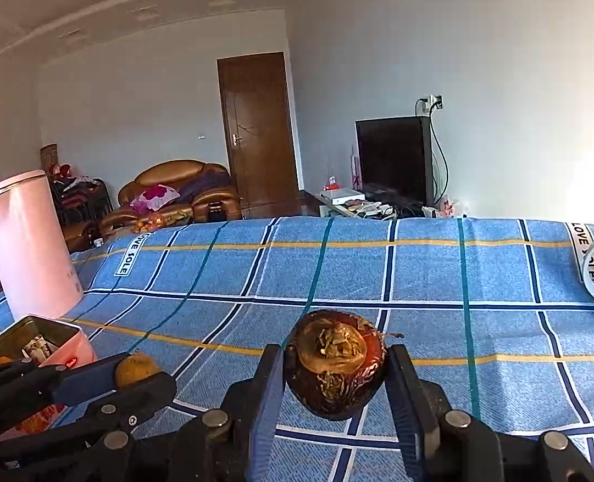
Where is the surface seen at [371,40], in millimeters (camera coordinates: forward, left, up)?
(1992, -473, 1398)

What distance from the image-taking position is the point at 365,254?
36.6 centimetres

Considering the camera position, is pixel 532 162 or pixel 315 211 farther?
pixel 315 211

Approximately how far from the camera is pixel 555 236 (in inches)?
11.76

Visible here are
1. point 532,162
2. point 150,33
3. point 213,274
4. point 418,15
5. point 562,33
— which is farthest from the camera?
point 150,33

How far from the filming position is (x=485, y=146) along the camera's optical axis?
1260 millimetres

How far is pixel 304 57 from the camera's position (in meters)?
3.515

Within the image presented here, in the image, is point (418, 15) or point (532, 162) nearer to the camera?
point (532, 162)

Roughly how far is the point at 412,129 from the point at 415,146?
8.2 cm

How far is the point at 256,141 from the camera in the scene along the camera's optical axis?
14.242ft

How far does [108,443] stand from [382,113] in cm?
231.6

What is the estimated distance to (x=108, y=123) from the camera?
12.102ft

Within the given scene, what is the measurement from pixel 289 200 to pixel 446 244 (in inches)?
171.47

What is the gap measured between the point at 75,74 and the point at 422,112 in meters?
4.355

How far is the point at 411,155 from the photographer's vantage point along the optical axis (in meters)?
1.568

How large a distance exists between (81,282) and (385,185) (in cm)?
171.2

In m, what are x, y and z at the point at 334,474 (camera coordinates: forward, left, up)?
(0.156, -0.018, -0.130)

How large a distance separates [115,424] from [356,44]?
105.61 inches

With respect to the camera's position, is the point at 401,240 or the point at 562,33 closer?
the point at 401,240

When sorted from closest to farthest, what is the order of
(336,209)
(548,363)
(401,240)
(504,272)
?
(548,363)
(504,272)
(401,240)
(336,209)

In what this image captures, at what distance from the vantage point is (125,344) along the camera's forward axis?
31.5 cm

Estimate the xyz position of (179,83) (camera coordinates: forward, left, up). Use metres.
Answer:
(3.827, 1.536, 2.026)

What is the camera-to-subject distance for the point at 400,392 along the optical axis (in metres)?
0.089
